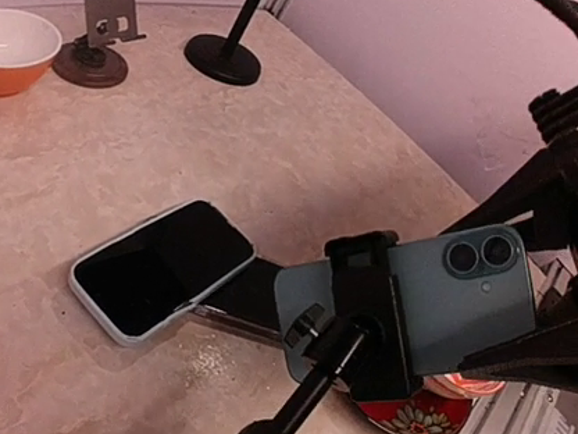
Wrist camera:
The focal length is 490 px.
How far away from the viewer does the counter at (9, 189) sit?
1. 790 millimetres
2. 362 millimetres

2.

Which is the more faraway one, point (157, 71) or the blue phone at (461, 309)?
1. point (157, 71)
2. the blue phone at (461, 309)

1.

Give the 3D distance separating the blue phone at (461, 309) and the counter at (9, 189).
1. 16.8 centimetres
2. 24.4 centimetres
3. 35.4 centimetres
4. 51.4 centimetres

3.

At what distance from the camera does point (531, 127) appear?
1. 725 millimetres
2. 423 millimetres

1.

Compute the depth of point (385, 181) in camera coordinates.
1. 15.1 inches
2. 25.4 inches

2.

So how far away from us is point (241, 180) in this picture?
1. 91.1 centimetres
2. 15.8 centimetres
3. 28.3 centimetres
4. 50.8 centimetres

4.

